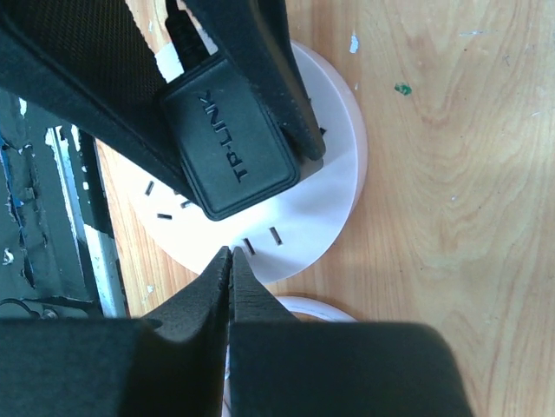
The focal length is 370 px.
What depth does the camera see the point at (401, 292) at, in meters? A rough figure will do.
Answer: The estimated depth of the point at (401, 292) from the camera is 0.16 meters.
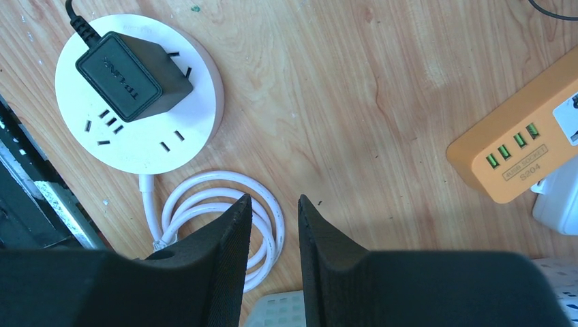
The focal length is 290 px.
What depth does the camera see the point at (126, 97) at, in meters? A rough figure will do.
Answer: The estimated depth of the point at (126, 97) from the camera is 0.14 meters.
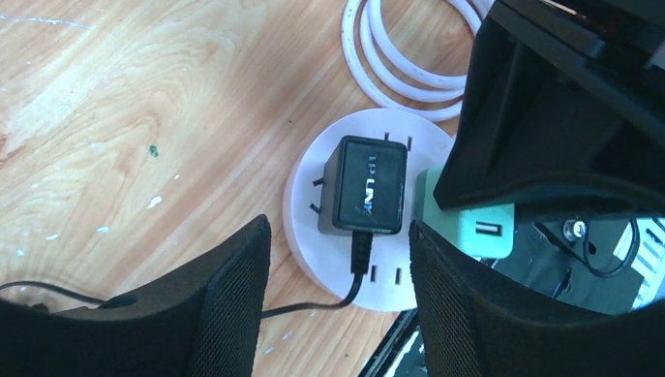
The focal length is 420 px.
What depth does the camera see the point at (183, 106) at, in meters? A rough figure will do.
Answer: The estimated depth of the point at (183, 106) from the camera is 0.22 meters.
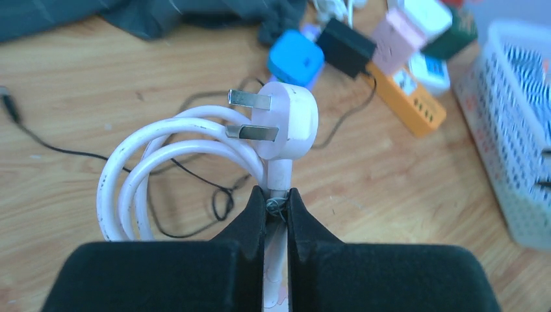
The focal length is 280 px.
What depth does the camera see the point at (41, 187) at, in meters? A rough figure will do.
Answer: The estimated depth of the point at (41, 187) from the camera is 0.25 meters.
